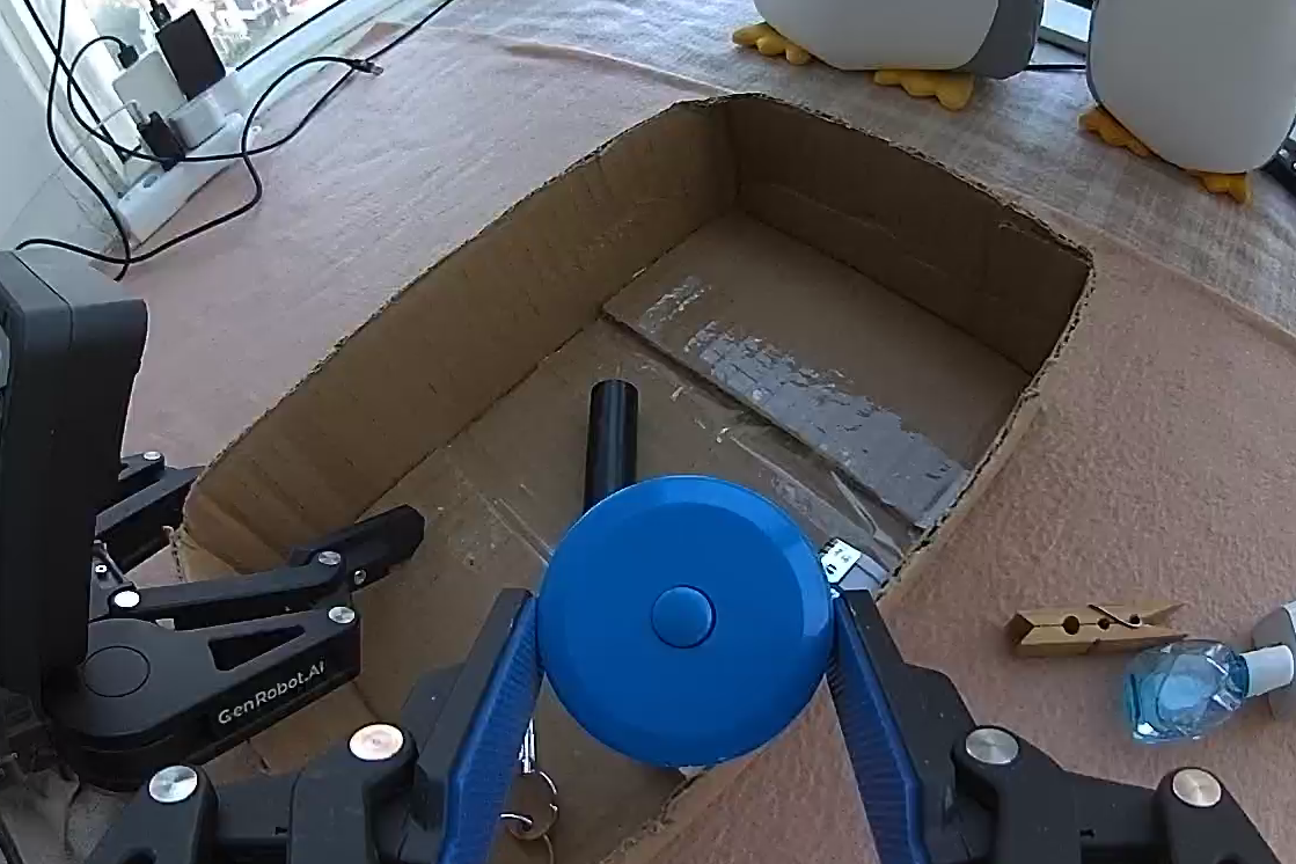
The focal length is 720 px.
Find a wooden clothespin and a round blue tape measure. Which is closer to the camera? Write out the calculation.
Wooden clothespin: pixel (1074, 629), depth ≈ 18.3 cm
Round blue tape measure: pixel (681, 608), depth ≈ 10.8 cm
Depths: 10.8 < 18.3
Closer to the camera: round blue tape measure
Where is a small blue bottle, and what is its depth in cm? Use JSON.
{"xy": [1184, 692], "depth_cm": 15.7}
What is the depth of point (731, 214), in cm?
29.9
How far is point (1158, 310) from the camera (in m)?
0.248
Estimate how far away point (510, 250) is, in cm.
23.9
